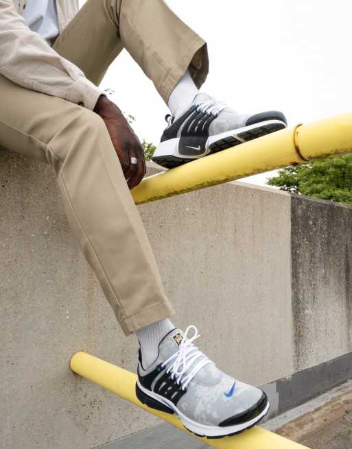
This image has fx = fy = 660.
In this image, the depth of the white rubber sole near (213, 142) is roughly 1.42m.
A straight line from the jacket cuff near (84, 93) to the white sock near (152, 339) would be 0.54m long.
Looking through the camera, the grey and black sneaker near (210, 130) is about 1.44m away.
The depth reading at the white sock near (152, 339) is 1.29m.
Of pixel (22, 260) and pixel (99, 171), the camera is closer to pixel (99, 171).
